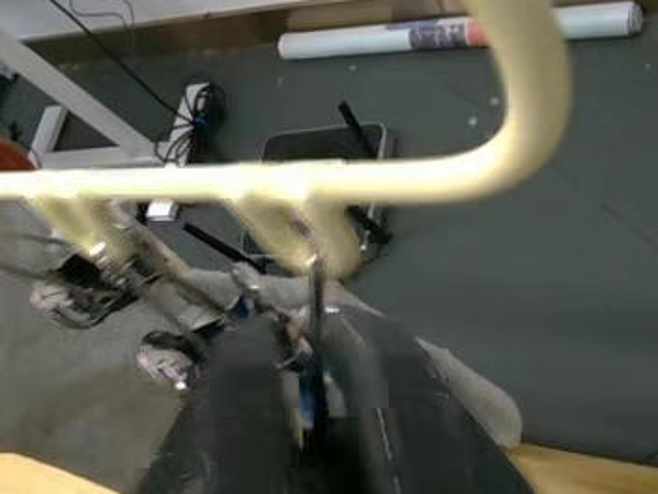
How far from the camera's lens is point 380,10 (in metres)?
1.315

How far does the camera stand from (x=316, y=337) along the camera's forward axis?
3.60 inches

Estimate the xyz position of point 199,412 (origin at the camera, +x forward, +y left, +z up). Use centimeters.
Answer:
(7.1, 1.3, -1.6)

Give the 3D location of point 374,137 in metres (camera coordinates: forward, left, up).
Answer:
(1.220, -0.073, 0.178)

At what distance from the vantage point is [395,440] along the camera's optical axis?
0.069 meters

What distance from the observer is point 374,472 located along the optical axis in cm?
6.7

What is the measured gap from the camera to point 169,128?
1.517 meters

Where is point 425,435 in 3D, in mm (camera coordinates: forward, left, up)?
(70, -9, -18)

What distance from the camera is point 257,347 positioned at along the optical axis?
8.1 cm

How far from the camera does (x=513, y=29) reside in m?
0.086

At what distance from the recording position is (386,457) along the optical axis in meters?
0.067

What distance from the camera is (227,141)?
4.705 ft
